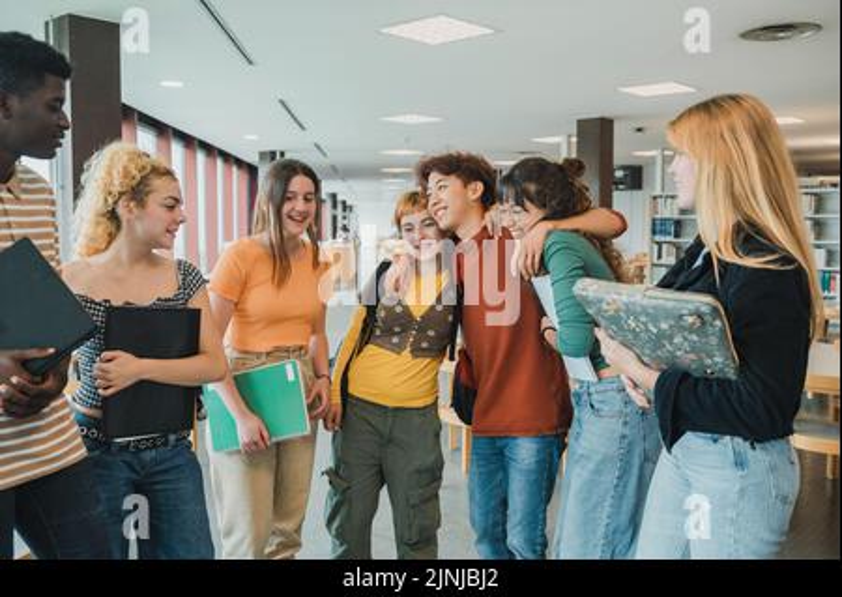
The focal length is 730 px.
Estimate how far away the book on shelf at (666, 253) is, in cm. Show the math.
Opposite edges: (652, 252), (680, 252)
Actual size ≈ 30.5 cm
Size in the image = 680 - 652 = 28 px
Depth = focal length × actual size / size in the image = 730 × 30.5 / 28 = 795.2 cm
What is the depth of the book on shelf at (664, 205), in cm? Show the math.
Opposite edges: (651, 210), (682, 210)
Actual size ≈ 35.2 cm
Size in the image = 682 - 651 = 31 px
Depth = focal length × actual size / size in the image = 730 × 35.2 / 31 = 828.9 cm
